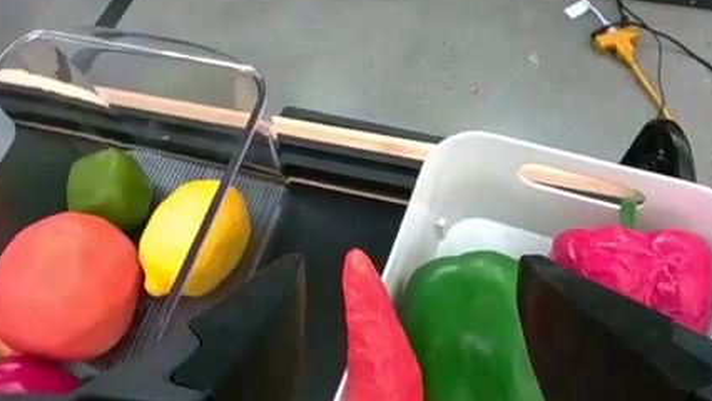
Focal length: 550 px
[request] Depth check: is the lemon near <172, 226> closer to or farther from the camera than the long red pepper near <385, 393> is? Select closer or farther.
A. closer
B. farther
[reply] B
[request] camera frame: the location of the long red pepper near <385, 393> relative to the white basket near <482, 209>, as left/right, up/down, forward/back distances?
A. 54 mm left; 65 mm up; 92 mm back
B. 54 mm right; 65 mm up; 92 mm back
C. 54 mm right; 65 mm down; 92 mm back
D. 54 mm left; 65 mm down; 92 mm back
[reply] D
[request] Given that the lemon won't move, must the long red pepper go left or right to reach it?
A. left
B. right
[reply] A
[request] Image question: is the long red pepper up or down from the lemon?
A. up
B. down
[reply] B
